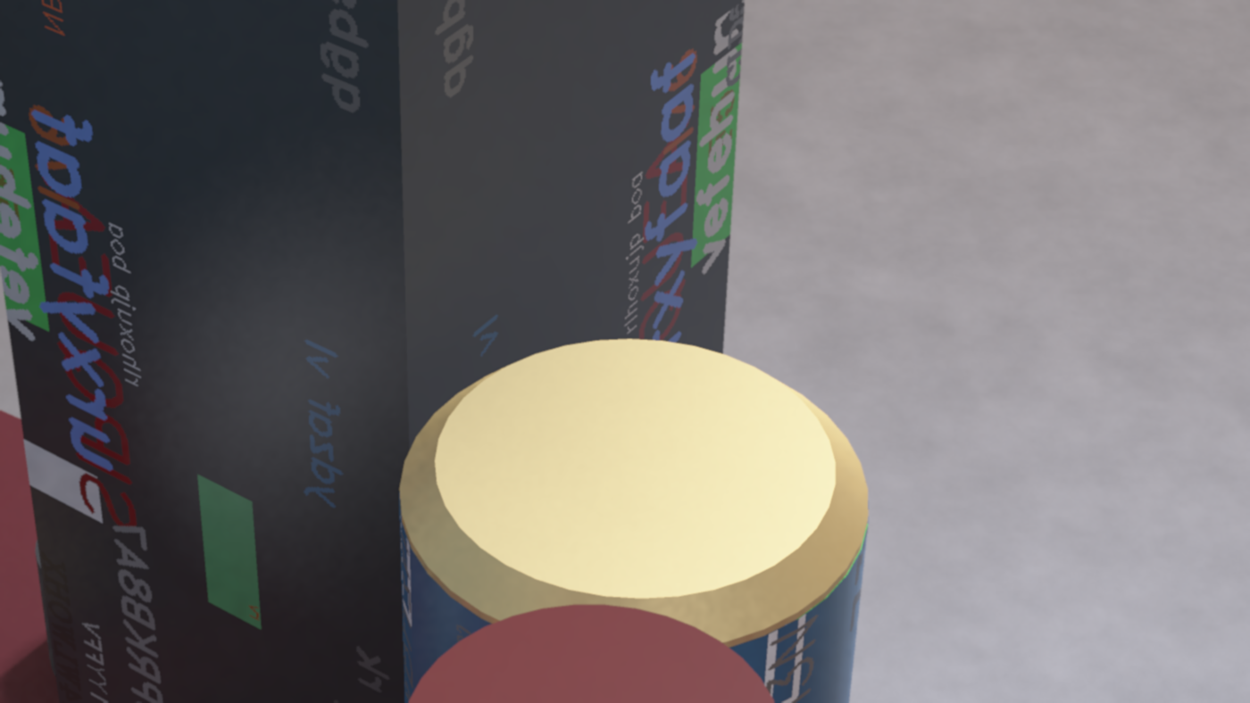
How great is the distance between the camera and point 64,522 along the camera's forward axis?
40.2 cm

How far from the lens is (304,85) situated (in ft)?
1.063

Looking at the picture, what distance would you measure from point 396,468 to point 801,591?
6.7 centimetres

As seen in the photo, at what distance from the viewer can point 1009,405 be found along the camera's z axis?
1865 mm

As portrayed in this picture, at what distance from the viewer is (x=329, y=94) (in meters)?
0.322

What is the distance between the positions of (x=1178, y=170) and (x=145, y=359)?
1789 millimetres

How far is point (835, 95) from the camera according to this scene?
2159 mm

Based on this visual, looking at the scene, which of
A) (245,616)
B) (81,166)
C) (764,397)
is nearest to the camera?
(764,397)

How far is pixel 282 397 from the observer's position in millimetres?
357

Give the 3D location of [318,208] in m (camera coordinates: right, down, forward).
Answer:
(-0.036, -0.017, 0.334)

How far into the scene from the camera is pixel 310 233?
33.7 centimetres

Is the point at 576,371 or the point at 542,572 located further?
the point at 576,371

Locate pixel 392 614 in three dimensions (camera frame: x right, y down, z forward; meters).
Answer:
(-0.030, 0.034, 0.367)

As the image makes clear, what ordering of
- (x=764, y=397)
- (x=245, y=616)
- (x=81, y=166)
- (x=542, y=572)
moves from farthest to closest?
(x=245, y=616) > (x=81, y=166) > (x=764, y=397) > (x=542, y=572)

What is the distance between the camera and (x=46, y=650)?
0.480 meters

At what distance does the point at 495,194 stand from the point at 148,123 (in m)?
0.043

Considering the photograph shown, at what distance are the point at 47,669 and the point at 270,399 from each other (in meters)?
0.138

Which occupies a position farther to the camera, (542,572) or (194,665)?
(194,665)

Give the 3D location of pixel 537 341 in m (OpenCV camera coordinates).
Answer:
(-0.011, -0.001, 0.365)

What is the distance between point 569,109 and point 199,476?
74mm

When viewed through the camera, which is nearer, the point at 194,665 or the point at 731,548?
the point at 731,548

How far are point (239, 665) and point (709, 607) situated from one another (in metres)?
0.115

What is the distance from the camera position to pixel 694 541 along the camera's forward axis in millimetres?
306
